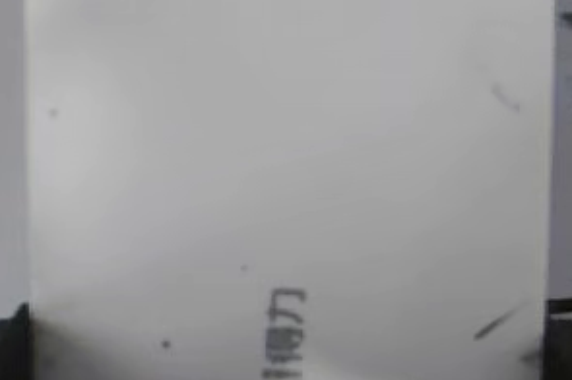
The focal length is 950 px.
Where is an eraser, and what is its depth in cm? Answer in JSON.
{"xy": [287, 101], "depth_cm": 11.1}
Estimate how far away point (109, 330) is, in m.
0.112
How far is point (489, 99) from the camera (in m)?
0.110
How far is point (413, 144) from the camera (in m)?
0.111
